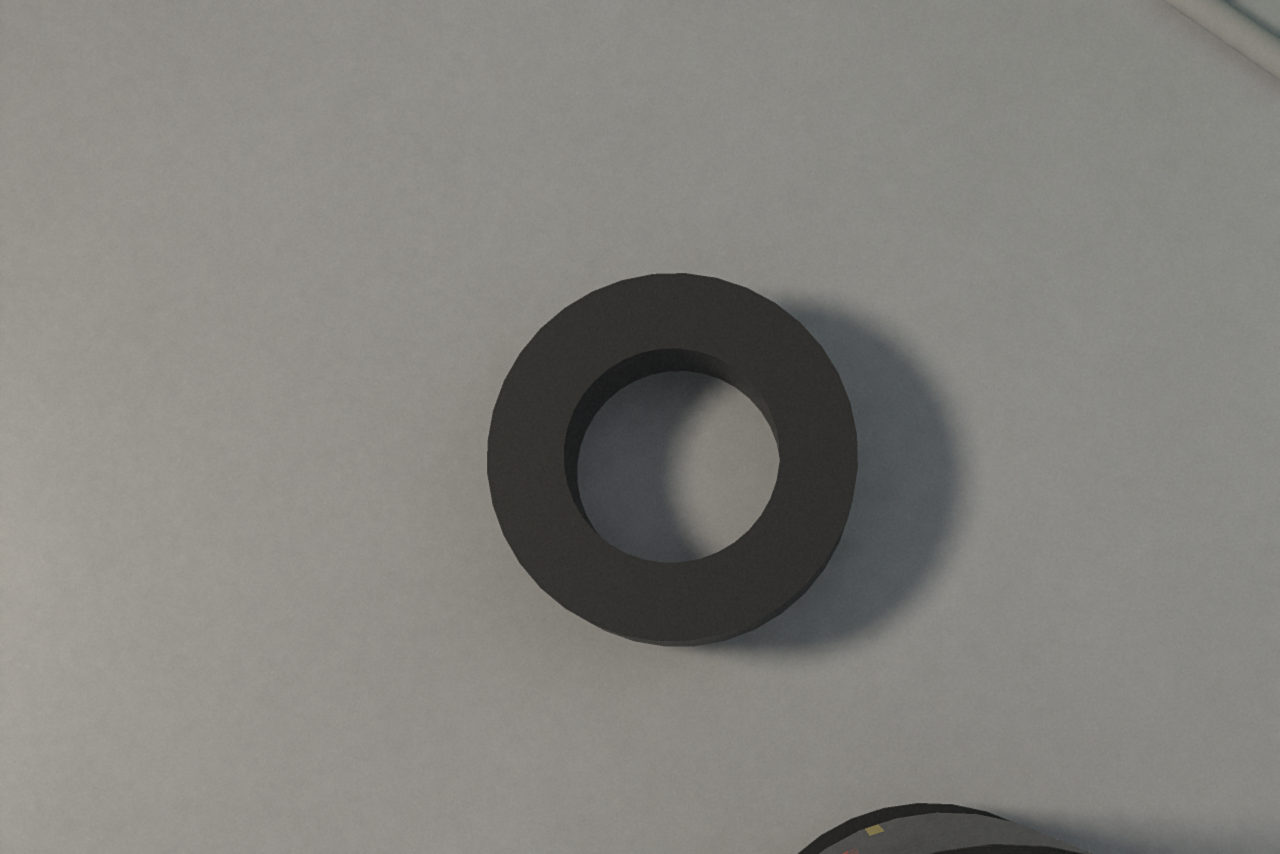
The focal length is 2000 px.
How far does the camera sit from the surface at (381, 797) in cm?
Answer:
31.0 centimeters
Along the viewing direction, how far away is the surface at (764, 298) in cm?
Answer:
29.8 centimeters
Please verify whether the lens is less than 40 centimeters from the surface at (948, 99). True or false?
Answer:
true
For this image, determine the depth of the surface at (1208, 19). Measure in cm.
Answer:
31.4 centimeters
